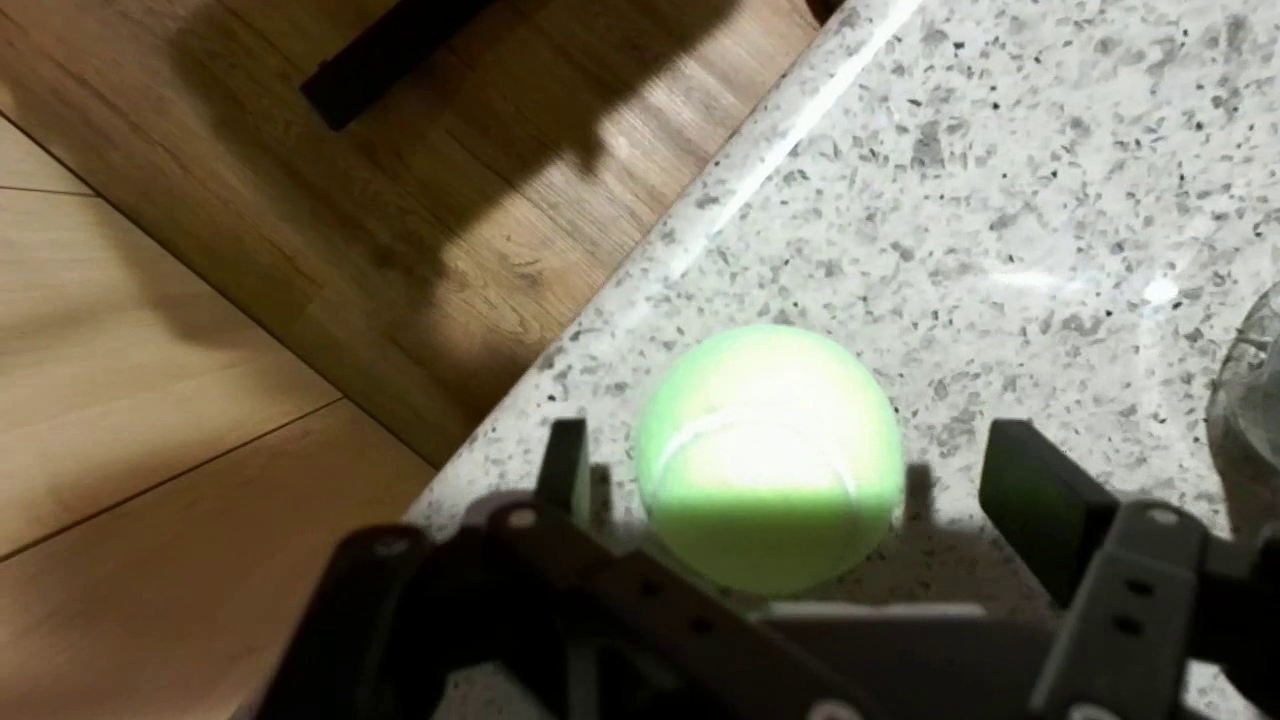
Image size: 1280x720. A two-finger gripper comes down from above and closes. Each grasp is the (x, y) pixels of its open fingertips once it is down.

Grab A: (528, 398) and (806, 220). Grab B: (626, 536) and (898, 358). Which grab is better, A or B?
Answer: B

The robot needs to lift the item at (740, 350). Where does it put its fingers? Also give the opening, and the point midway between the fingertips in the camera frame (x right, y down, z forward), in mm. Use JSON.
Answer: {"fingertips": [[609, 525], [914, 367]], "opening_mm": 89, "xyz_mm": [30, 23, 192]}

